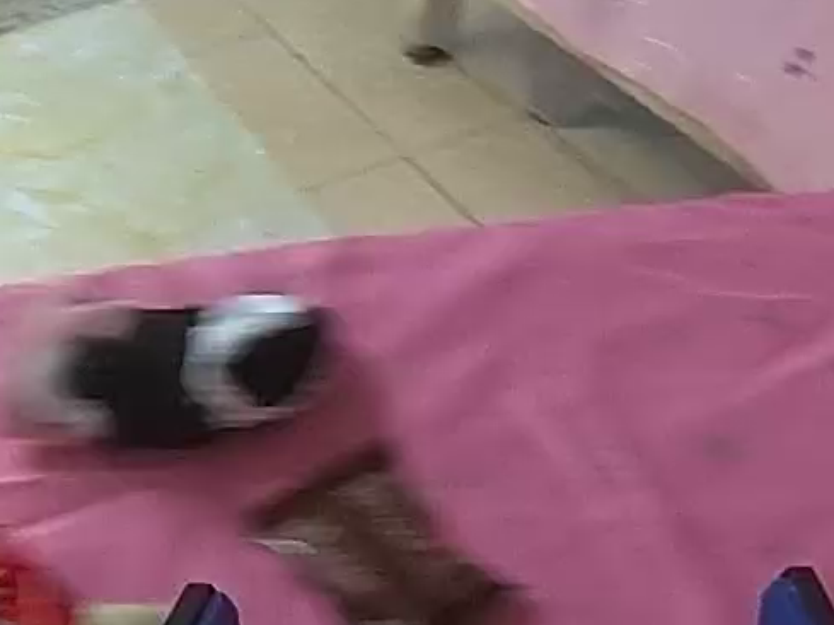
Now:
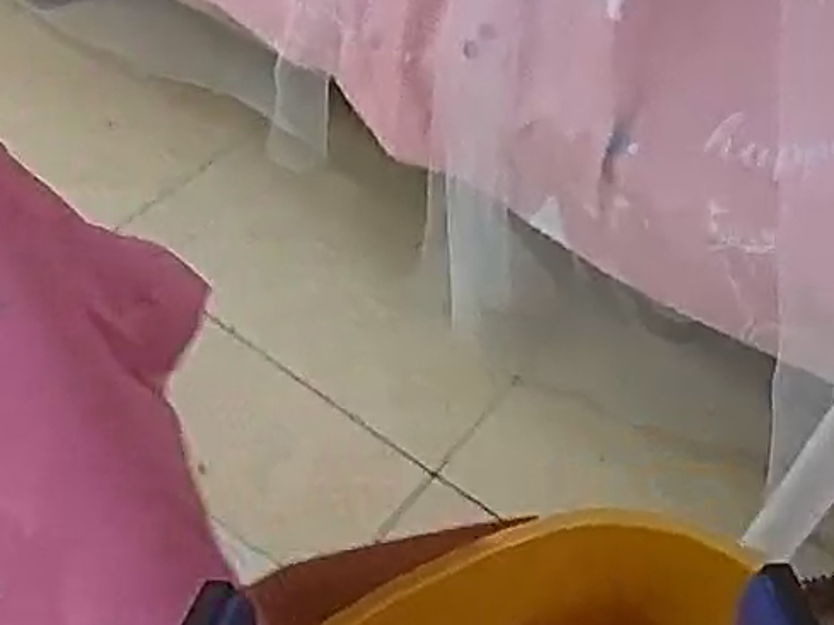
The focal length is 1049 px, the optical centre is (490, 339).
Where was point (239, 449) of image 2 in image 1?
hidden
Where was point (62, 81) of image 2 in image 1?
[567, 195]
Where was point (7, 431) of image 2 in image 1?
out of view
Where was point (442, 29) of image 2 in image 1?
out of view
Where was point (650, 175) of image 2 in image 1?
out of view
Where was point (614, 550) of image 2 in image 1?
out of view
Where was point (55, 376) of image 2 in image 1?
out of view
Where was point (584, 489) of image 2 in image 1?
out of view
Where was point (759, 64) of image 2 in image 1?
out of view
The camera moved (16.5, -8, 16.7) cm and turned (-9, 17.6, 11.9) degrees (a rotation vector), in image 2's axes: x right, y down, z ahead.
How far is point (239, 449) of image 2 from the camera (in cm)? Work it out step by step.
Match in image 1: hidden, so can't triangulate
Estimated depth ~ 108.7 cm
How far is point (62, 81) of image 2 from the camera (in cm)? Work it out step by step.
Match in image 1: (567, 195)
Lens distortion: too large to triangulate
Estimated depth ~ 138.7 cm
